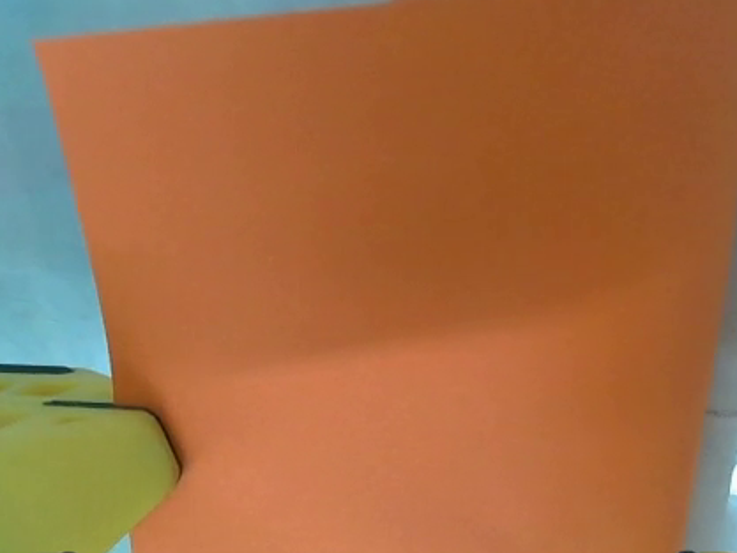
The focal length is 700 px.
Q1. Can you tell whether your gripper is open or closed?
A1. Not clearly; only part of it is visible.

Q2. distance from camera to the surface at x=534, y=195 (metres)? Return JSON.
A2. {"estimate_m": 0.111}

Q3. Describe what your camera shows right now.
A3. A large, plain orange sheet fills most of the view, with a shadow across its upper part. A yellow gripper finger with dark edging touches it at the lower left. Behind the sheet is a pale bluish-grey background.

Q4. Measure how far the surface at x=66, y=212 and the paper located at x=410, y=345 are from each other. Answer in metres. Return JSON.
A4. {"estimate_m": 0.175}

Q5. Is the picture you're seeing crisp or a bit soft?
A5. A bit soft and grainy.

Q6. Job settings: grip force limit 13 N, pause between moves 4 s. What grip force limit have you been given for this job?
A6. The grip force limit is 13 N.

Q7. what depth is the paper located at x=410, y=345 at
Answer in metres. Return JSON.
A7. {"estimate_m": 0.119}

